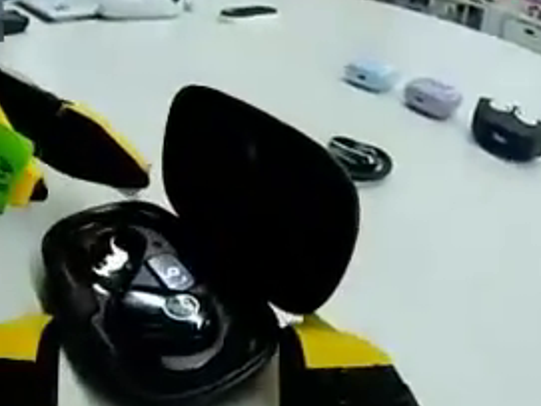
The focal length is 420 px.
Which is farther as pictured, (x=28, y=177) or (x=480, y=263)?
(x=480, y=263)

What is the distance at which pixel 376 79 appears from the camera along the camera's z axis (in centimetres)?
37.5

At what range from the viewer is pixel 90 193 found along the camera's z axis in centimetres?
19.3

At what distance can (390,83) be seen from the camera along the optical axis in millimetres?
382

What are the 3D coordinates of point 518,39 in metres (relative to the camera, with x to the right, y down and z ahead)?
(1.708, -0.954, 2.305)

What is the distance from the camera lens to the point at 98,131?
160 millimetres

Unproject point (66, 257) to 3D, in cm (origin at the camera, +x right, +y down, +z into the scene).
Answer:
(-6.8, 2.1, 13.2)

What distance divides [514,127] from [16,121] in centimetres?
32.7

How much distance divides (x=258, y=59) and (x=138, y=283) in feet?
1.14

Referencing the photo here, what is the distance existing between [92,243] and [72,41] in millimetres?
384

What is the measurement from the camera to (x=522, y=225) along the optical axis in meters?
0.22

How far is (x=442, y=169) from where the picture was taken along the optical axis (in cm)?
26.5

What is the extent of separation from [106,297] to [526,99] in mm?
526

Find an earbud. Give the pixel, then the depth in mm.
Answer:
(180,311), 121 mm

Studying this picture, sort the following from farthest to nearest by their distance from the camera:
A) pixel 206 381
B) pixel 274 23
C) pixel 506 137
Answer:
pixel 274 23
pixel 506 137
pixel 206 381

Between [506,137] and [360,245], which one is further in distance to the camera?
[506,137]

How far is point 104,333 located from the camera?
0.11 m

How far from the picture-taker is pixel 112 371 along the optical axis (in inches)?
4.09
